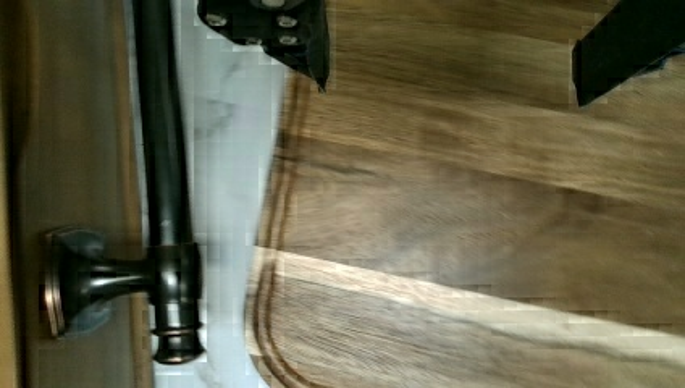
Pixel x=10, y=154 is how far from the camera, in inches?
8.1 in

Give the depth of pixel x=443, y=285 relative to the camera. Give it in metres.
0.299 m

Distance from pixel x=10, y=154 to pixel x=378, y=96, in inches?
7.7 in

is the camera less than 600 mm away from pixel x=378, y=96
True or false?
true

